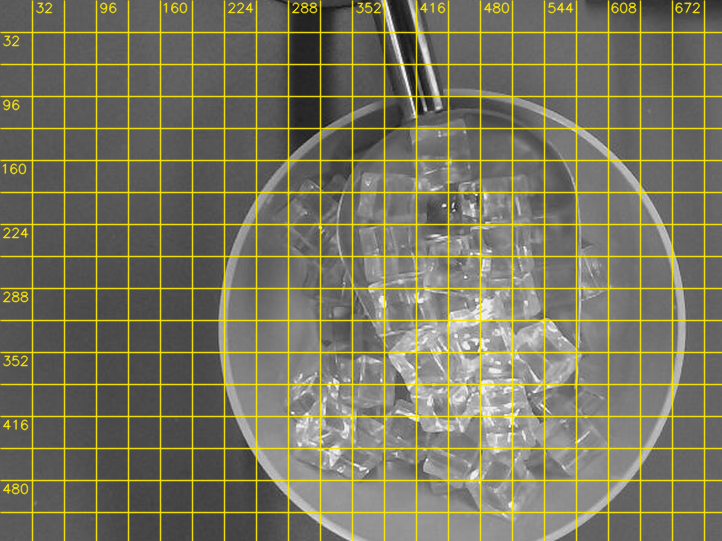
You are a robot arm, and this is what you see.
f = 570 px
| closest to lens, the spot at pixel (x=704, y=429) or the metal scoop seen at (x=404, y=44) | The metal scoop seen at (x=404, y=44). |
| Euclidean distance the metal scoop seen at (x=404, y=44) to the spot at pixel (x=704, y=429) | 30.2 centimeters. |
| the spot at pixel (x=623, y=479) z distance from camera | 24.5 centimeters. |
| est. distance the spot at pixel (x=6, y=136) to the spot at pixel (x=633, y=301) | 34.3 centimeters. |
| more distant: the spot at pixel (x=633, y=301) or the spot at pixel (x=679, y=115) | The spot at pixel (x=679, y=115). |
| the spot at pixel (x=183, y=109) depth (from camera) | 32.6 centimeters. |
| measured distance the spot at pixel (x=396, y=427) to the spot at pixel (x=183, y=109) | 21.2 centimeters. |
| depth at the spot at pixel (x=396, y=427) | 27.6 centimeters. |
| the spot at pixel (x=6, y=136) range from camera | 31.7 centimeters. |
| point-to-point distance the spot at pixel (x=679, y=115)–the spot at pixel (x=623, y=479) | 23.2 centimeters. |
